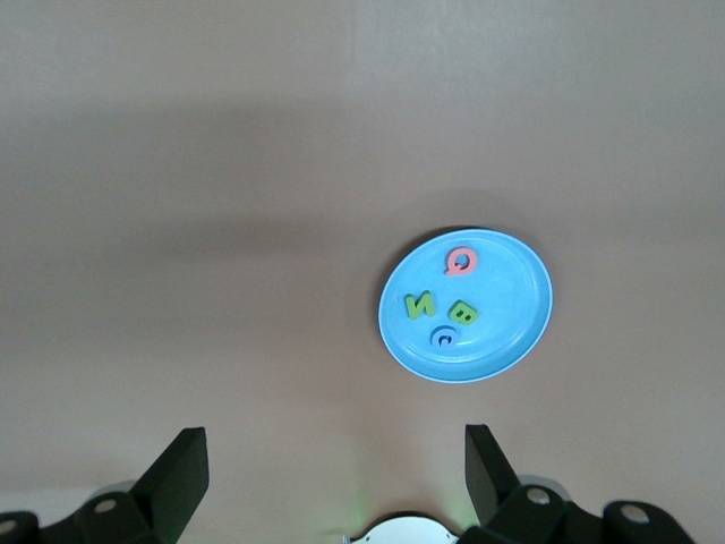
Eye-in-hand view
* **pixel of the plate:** (510, 299)
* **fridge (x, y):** no fridge in view
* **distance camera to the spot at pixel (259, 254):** 48.7 cm
